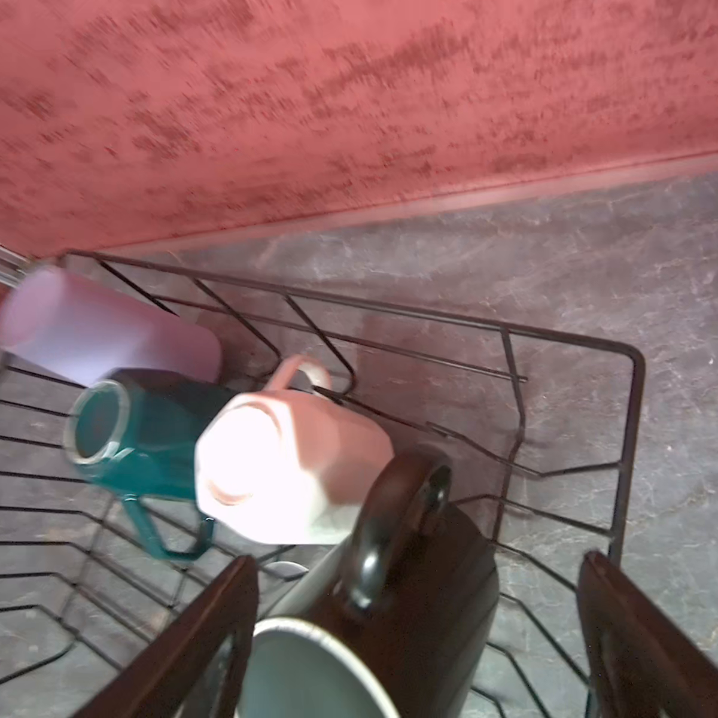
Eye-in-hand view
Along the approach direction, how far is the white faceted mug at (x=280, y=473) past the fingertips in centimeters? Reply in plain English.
8.2 cm more.
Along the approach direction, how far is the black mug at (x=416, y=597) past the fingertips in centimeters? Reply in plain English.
3.4 cm more.
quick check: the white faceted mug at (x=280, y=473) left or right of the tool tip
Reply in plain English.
I'm going with left.
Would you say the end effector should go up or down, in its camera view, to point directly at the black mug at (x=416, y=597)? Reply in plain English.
Nudge it down.
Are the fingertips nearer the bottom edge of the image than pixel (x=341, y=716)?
No.
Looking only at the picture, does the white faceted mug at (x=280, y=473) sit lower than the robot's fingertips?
No.
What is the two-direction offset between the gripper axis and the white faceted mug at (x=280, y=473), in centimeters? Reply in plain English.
Shift 5.9 cm to the left and 4.5 cm down.
